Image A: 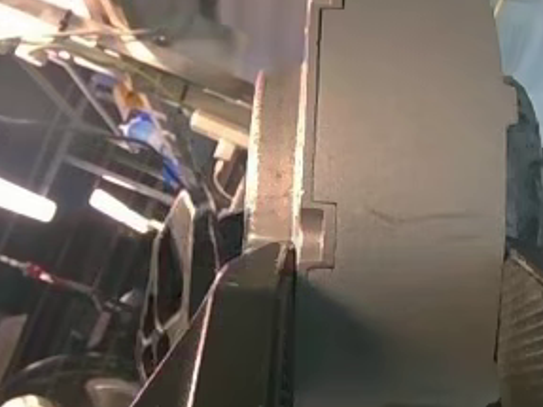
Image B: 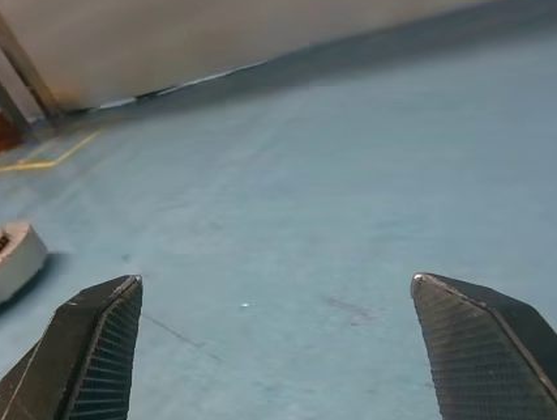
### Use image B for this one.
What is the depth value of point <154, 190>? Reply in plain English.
I'd say 461 mm.

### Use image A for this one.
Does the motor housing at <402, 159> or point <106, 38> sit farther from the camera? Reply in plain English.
My answer is point <106, 38>.

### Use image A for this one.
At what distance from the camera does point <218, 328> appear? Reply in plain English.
The camera is 77 mm from point <218, 328>.

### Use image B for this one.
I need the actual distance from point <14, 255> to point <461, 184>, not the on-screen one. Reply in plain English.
Straight line: 310 mm.

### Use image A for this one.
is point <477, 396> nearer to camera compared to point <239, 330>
Nope

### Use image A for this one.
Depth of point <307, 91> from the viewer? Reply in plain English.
Its depth is about 99 mm.

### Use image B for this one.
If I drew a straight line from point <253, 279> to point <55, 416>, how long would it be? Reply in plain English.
approx 222 mm

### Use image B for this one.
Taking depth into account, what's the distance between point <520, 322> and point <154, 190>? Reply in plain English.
Just about 412 mm.

